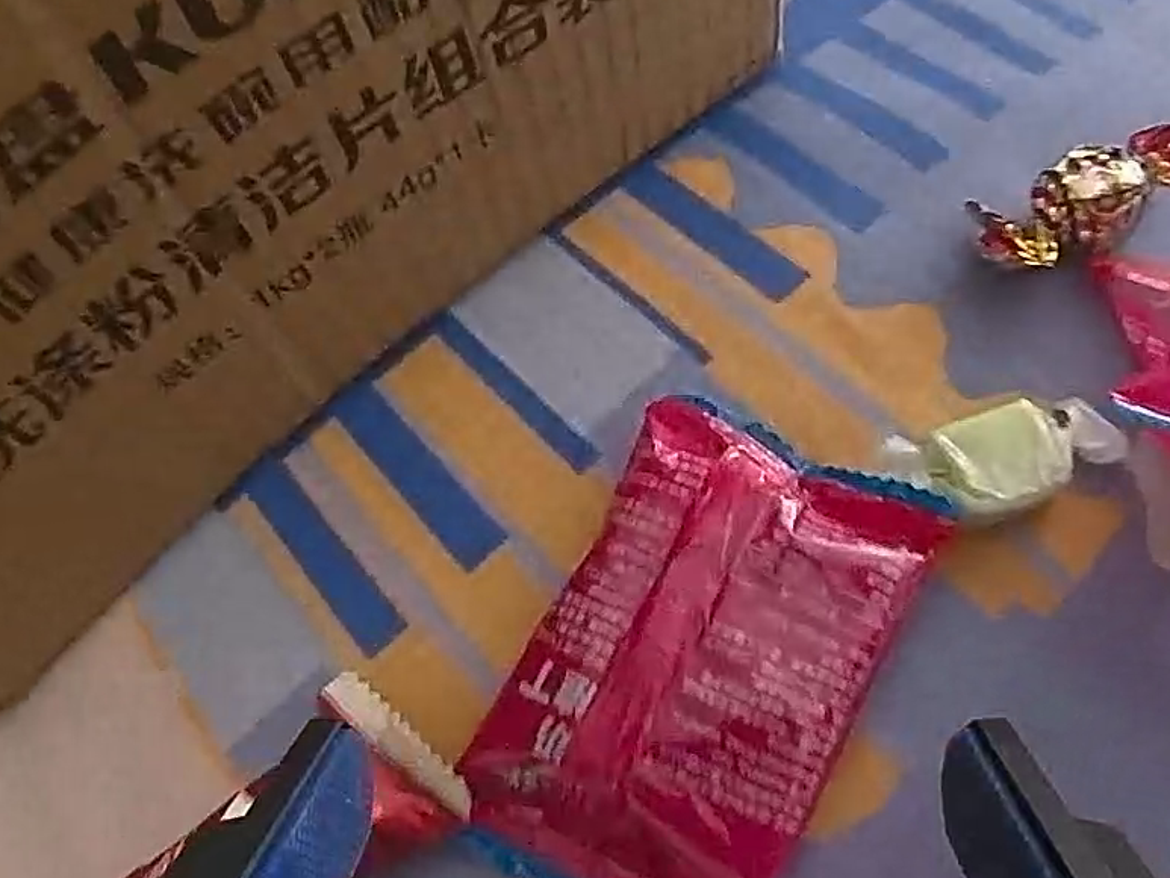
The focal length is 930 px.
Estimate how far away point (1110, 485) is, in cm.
15.3
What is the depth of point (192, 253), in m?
0.12
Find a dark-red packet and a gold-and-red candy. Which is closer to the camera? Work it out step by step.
Dark-red packet: at (647, 768), depth ≈ 12.9 cm
Gold-and-red candy: at (1084, 200), depth ≈ 15.7 cm
Depths: 12.9 < 15.7
Closer to the camera: dark-red packet
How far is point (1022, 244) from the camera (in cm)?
16.3
